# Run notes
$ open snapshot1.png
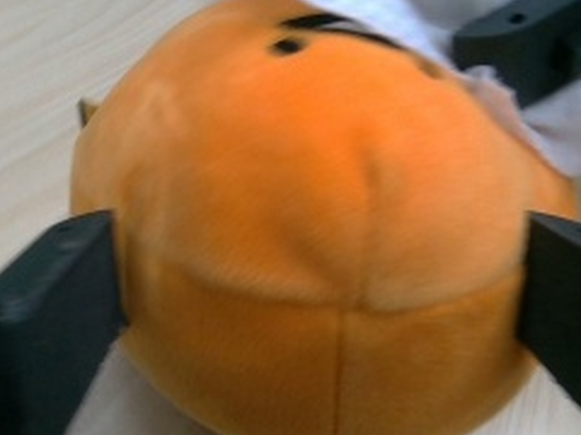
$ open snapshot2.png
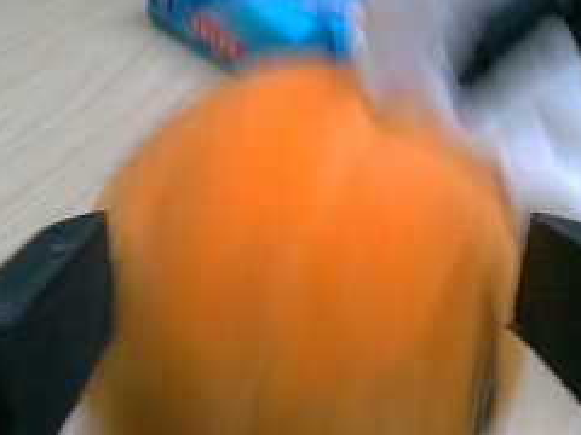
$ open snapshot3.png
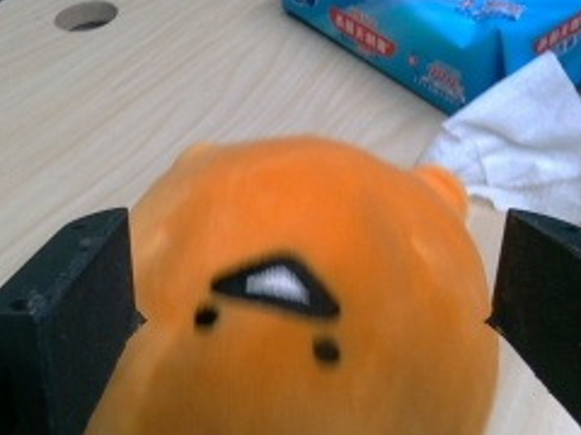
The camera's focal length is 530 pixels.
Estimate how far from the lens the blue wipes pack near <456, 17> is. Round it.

Roughly 28 cm

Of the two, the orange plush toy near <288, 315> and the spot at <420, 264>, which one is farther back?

The spot at <420, 264>

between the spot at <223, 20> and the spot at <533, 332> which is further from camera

The spot at <223, 20>

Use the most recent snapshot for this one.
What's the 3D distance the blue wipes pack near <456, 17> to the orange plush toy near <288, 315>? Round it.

Roughly 23 cm

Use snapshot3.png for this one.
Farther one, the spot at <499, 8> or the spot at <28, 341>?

The spot at <499, 8>

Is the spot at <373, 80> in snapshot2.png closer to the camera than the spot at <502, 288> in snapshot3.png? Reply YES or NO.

NO

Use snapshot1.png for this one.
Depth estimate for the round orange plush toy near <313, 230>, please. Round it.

Roughly 7 cm

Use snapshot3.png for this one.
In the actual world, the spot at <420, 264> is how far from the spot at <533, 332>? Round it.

Roughly 4 cm

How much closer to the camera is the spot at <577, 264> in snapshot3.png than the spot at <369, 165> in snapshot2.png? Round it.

3 cm

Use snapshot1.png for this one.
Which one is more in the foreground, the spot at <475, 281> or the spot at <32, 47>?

The spot at <475, 281>

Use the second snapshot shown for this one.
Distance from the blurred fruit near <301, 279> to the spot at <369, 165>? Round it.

Roughly 3 cm

